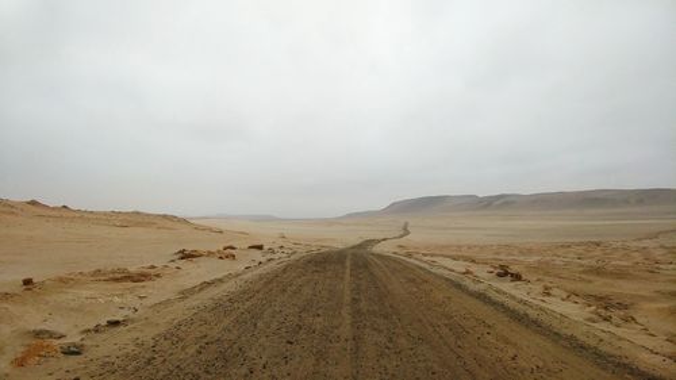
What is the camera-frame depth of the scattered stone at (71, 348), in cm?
770.3
